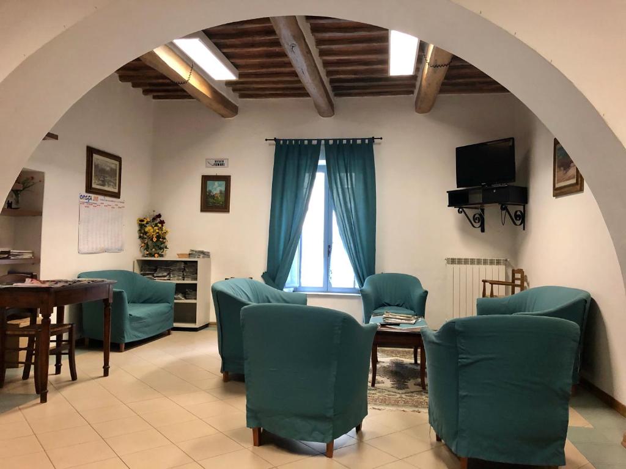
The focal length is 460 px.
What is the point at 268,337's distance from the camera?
258 cm

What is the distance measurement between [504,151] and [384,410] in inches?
136

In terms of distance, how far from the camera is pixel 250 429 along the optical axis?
2934mm

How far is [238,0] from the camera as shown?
6.59ft

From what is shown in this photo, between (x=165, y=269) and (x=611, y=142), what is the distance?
563 centimetres

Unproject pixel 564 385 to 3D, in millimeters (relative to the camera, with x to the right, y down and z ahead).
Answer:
(1239, 742, 2248)

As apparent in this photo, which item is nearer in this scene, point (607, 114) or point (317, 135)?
point (607, 114)

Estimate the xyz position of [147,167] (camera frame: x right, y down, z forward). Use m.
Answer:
(-2.41, -0.97, 6.64)

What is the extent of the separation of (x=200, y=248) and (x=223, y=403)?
11.4 ft

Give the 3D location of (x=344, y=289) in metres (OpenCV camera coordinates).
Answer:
(0.44, 0.76, 6.34)

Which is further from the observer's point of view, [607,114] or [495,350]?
[495,350]

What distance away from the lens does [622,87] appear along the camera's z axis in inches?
63.7

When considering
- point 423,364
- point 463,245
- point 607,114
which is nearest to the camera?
point 607,114

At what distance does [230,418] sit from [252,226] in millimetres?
3619

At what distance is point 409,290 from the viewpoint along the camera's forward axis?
5418mm

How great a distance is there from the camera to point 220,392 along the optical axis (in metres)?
3.68

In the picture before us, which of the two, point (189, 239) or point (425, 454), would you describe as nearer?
point (425, 454)

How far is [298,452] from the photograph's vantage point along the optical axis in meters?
2.62

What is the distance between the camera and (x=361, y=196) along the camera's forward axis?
6133 millimetres

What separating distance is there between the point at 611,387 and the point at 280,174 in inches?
173

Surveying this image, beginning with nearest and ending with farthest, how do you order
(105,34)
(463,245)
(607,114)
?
(607,114) → (105,34) → (463,245)

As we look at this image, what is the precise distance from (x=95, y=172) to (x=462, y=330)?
4.75 meters

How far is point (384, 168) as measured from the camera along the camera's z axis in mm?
6188
